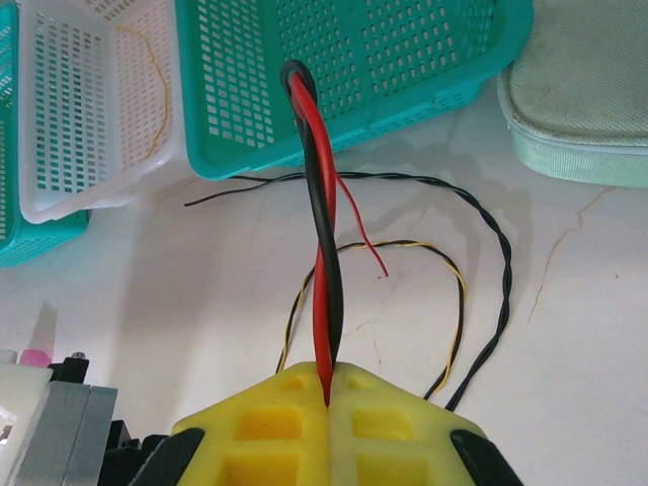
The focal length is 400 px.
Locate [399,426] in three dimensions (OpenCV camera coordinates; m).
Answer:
(0.014, 0.034, 0.072)

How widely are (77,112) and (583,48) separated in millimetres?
561

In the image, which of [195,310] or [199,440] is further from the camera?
[195,310]

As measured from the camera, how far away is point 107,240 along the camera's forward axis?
0.539 metres

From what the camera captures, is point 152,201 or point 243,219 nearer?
point 243,219

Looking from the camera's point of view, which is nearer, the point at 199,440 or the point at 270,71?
the point at 199,440

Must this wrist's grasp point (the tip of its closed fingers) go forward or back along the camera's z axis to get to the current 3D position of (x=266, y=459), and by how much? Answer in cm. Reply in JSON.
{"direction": "back", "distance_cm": 3.5}

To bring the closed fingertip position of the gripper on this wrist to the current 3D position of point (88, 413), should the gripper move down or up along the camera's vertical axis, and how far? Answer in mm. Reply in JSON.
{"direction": "down", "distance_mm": 25}

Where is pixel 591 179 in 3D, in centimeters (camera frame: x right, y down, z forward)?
(18.5, -4.3, 27.0)

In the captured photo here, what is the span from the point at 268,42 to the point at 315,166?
0.402m

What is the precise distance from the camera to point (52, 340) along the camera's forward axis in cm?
57.6

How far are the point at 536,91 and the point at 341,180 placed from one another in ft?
0.608

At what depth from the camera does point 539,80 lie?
22.4cm

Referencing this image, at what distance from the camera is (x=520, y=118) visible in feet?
0.742

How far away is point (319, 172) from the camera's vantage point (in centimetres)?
8.7

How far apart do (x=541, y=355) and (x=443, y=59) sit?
0.254m

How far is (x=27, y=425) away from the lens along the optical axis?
4.92 inches

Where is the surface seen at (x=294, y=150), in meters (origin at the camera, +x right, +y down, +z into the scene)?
(-0.020, -0.065, 0.281)

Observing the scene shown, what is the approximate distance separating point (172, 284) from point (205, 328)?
7.4 cm

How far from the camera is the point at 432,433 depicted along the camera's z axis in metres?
0.063

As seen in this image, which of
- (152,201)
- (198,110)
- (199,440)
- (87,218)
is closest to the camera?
(199,440)

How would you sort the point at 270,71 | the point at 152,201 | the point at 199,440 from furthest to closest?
1. the point at 152,201
2. the point at 270,71
3. the point at 199,440

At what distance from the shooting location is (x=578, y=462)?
268 mm

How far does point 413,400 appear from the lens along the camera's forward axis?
0.241 feet

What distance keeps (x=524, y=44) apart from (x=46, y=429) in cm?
27.8

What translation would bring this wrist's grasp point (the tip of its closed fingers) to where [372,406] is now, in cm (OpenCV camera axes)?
(0.8, -0.4, -2.2)

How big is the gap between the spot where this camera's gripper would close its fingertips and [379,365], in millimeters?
262
